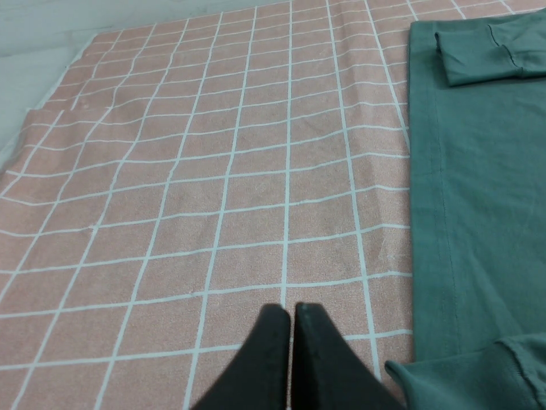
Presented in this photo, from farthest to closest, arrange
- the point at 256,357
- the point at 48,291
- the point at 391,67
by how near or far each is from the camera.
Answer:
the point at 391,67, the point at 48,291, the point at 256,357

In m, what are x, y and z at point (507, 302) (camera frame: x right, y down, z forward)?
(0.122, 0.051, 0.266)

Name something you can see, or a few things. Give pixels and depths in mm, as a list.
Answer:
- pink checked cloth (170, 188): 406 mm

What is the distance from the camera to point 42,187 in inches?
17.43

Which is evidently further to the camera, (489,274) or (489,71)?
(489,71)

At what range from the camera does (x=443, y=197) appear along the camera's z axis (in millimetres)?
336

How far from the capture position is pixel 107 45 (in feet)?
2.308

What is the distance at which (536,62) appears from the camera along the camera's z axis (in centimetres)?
43.8

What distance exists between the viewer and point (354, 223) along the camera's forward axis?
33.3 cm

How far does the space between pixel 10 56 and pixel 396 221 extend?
0.691 meters

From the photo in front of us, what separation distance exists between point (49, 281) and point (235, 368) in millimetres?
299

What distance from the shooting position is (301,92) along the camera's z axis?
494mm

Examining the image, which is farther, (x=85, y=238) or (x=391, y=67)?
(x=391, y=67)

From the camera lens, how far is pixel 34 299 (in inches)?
13.26

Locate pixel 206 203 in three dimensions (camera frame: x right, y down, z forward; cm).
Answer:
(-4.9, -0.1, 38.3)

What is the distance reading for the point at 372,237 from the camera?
1.047 ft

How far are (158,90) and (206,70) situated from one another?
0.195ft

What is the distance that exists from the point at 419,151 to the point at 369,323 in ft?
0.530
